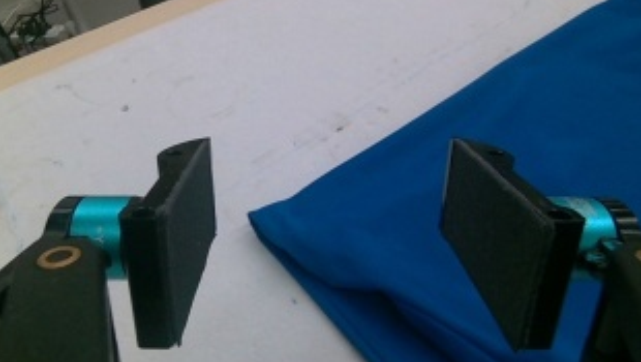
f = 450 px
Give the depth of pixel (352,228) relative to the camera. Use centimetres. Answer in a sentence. It's roughly 21.9 centimeters from the lens.
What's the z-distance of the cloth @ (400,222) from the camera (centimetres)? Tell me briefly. 22.5 centimeters or so.
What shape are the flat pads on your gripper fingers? The pads on your gripper fingers are flat and roughly rectangular.
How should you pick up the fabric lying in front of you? Pinch the fabric near its pointed corner between your two fingers, then lift it gently.
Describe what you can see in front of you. A blue piece of fabric lies on a white surface with some dark marks and specks, and one of its corners points between your two black gripper fingers. The surface has a pale tan edge, and beyond it in the top left corner is a dark, cluttered area with what look like cables.
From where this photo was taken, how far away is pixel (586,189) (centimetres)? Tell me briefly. Somewhere near 23.8 centimeters.
